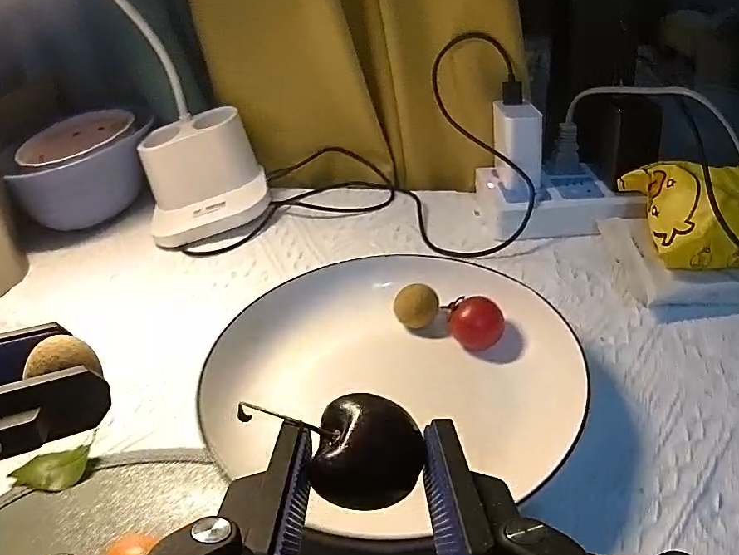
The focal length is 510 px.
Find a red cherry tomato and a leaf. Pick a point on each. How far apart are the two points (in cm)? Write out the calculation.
Red cherry tomato: at (477, 322), depth ≈ 25.1 cm
Leaf: at (53, 468), depth ≈ 22.3 cm
Offset in the image plane ≈ 23.3 cm
Depth offset = 25.1 - 22.3 = 2.8 cm
Distance = sqrt(offset in the image plane^2 + depth offset^2) = sqrt(23.3^2 + 2.8^2) = 23.5 cm
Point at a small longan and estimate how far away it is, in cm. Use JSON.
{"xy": [416, 306], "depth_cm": 27.2}
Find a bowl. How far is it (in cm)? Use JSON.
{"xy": [78, 173], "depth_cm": 35.9}
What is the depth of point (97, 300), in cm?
34.0
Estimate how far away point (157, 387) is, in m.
0.270
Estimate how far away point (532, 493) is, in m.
0.166
